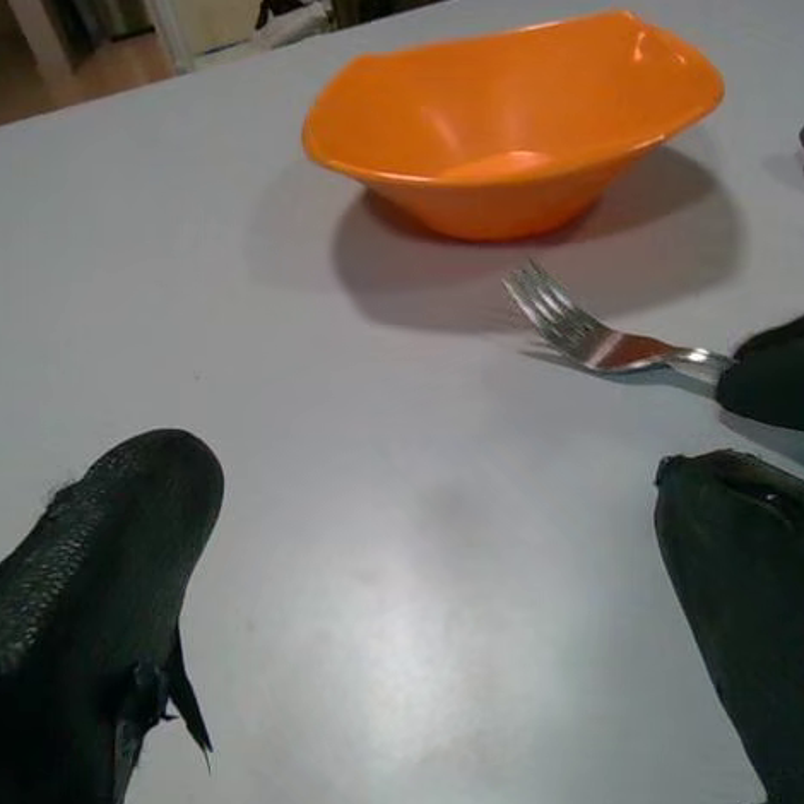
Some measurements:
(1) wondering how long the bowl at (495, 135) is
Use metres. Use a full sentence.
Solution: The object referred to as the bowl at (495, 135) is roughly 0.165 metres long.
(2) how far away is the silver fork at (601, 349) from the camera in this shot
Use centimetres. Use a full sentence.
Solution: The range from the camera to the silver fork at (601, 349) is 25.7 centimetres.
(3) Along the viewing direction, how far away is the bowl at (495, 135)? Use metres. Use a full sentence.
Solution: The distance between the lens and the bowl at (495, 135) is 0.347 metres.
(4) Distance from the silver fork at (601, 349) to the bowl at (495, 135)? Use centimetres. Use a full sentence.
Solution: The distance separating the bowl at (495, 135) and the silver fork at (601, 349) is roughly 14.9 centimetres.
